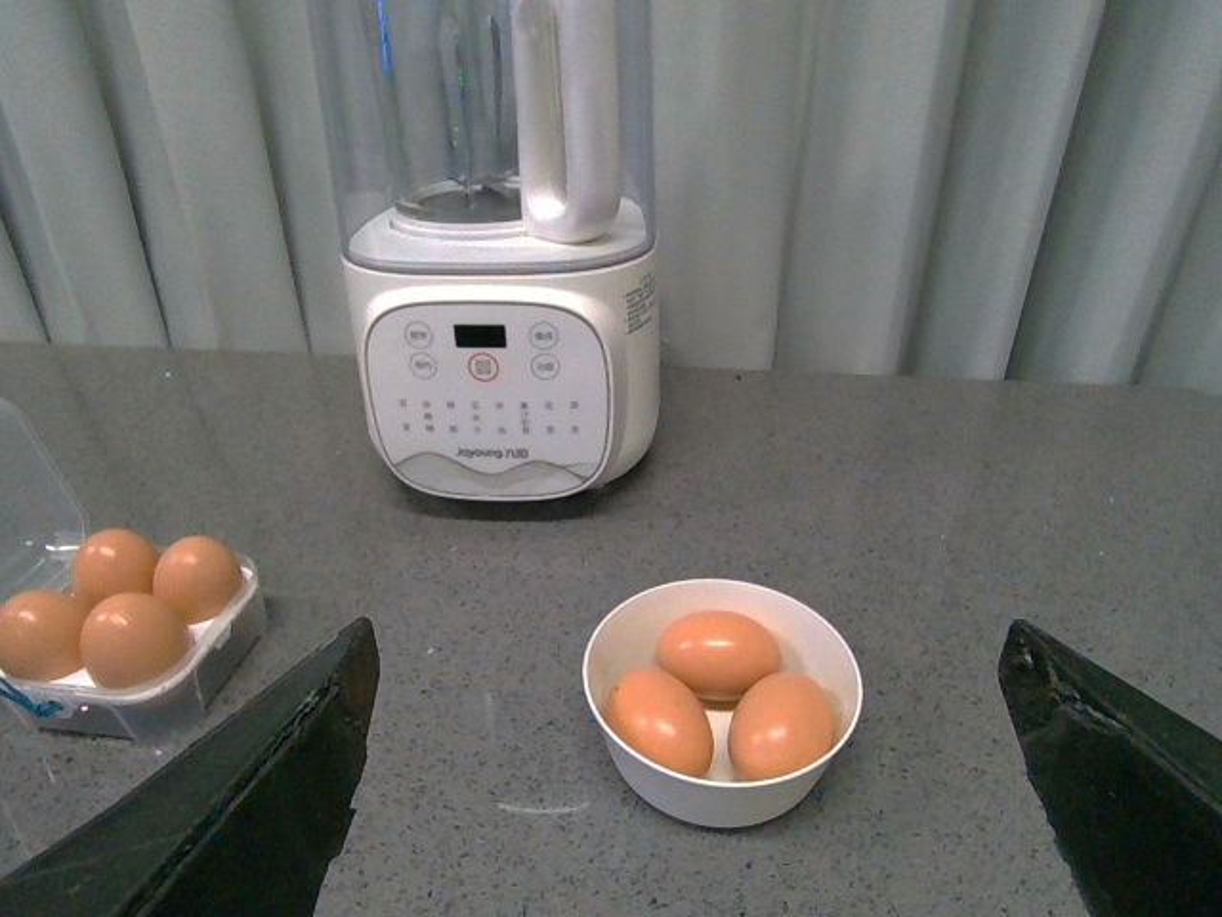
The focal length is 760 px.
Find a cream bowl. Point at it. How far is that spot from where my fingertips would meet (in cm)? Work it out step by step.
Where the fingertips would meet: at (671, 639), depth ≈ 10.0 cm
Cream bowl: at (724, 786), depth ≈ 28.5 cm
Ahead = object depth - fingertip depth = 28.5 - 10.0 = 18.5 cm
Right of the fingertips ≈ 3.4 cm
Down from the fingertips ≈ 9.7 cm
Total distance = √(ahead² + right² + down²) = √(18.5² + 3.4² + 9.7²) = 21.2 cm
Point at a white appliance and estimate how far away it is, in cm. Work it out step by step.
Position in the image: (501, 363)
Edges: (344, 253), (653, 242)
Span in the image = √((653 - 344)² + (253 - 242)²) = 309 px
Physical span ≈ 18.6 cm
Depth = focal length × physical span / span in the image = 760 × 18.6 / 309 = 45.7 cm
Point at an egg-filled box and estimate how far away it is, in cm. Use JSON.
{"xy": [134, 661], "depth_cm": 33.9}
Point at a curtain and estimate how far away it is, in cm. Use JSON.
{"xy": [915, 172], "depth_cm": 63.3}
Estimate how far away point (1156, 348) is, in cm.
70.6
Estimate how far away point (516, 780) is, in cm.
33.5
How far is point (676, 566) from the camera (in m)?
0.463
